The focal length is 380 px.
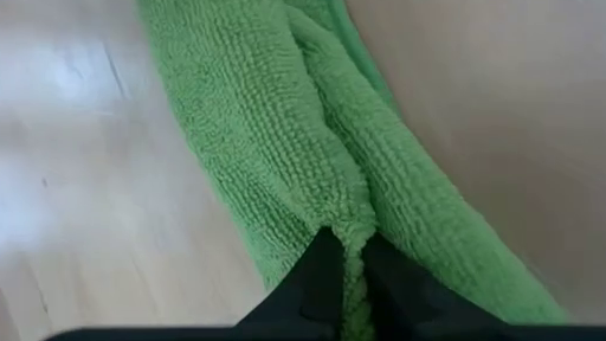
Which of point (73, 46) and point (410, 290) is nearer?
point (410, 290)

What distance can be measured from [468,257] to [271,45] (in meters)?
0.076

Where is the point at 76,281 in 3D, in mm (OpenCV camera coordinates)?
(-127, 62, 216)

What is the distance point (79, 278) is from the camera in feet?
0.701

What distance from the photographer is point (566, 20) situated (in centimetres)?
8.3

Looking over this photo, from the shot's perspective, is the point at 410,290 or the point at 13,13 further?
the point at 13,13

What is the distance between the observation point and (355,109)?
0.333 ft

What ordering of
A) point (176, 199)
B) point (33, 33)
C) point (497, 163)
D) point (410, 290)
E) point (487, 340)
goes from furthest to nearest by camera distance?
point (33, 33) → point (176, 199) → point (497, 163) → point (410, 290) → point (487, 340)

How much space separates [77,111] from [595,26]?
8.35 inches

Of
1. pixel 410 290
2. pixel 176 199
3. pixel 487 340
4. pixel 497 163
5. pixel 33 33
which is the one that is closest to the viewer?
pixel 487 340

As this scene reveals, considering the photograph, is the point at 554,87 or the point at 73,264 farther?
the point at 73,264

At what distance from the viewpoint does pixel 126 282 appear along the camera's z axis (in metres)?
0.189

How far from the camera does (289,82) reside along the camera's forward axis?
10.6cm

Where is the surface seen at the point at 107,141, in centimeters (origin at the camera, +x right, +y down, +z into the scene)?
(-9.3, -1.4, 18.6)

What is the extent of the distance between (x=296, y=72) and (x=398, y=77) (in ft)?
0.093

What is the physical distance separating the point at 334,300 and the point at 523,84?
6.8cm

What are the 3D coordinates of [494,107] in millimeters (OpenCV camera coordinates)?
(47, -16, 93)

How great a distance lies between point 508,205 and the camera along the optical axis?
9.3 centimetres

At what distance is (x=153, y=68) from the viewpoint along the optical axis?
164 millimetres

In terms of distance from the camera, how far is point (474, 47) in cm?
9.4

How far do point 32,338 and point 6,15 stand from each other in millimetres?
202

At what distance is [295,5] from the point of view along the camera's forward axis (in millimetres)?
119

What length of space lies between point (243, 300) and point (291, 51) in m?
0.093
